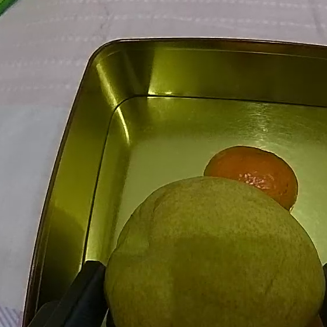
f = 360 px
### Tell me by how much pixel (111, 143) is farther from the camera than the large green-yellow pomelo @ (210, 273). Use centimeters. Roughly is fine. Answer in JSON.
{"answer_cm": 10}

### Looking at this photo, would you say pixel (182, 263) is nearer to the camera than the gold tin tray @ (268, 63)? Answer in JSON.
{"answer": true}

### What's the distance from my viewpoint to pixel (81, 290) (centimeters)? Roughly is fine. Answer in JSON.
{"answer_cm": 9}

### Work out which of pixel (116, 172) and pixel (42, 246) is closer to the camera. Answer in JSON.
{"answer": "pixel (42, 246)"}

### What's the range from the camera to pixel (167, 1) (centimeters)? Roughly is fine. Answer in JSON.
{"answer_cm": 23}

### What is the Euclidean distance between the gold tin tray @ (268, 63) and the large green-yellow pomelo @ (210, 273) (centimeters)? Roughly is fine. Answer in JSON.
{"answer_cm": 11}

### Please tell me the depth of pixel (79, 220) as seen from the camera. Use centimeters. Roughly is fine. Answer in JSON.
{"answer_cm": 16}

